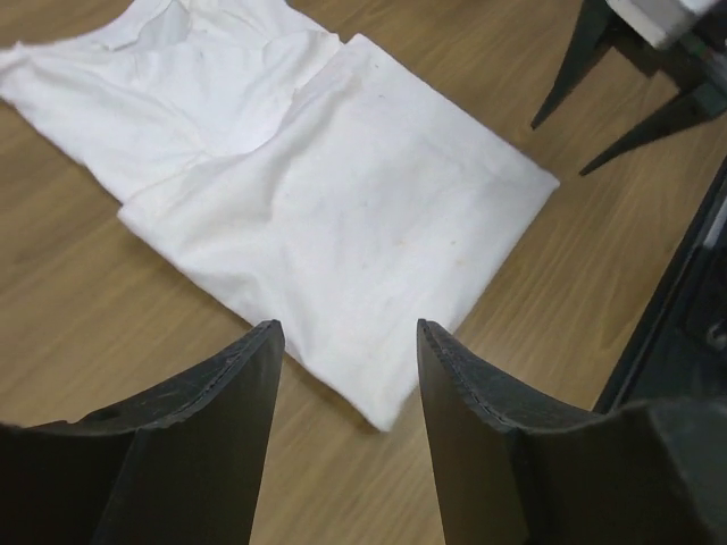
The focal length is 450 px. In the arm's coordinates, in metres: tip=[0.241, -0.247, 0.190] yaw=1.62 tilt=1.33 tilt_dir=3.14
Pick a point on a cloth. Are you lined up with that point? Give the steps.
Cloth: at (319, 190)
Where the gripper would land if lowered straight down: (309, 410)
Offset right in the picture ≈ 0.000 m
Offset up in the picture ≈ 0.174 m
Picture right, in the arm's axes = (cos(yaw), sin(yaw)) = (cos(1.62), sin(1.62)) = (-0.049, 0.999)
Picture up, in the arm's axes = (-sin(yaw), cos(yaw)) = (-0.999, -0.049)
Move = offset right · picture right + offset up · picture up = 0.000 · (-0.049, 0.999) + 0.174 · (-0.999, -0.049) = (-0.174, -0.009) m
Goal = tip + move = (0.241, -0.247) + (-0.174, -0.009) = (0.067, -0.256) m
Length of the move = √((-0.174)² + (-0.009)²) = 0.174 m
Lined up (within 0.02 m)? 0.174 ≥ 0.02, so no
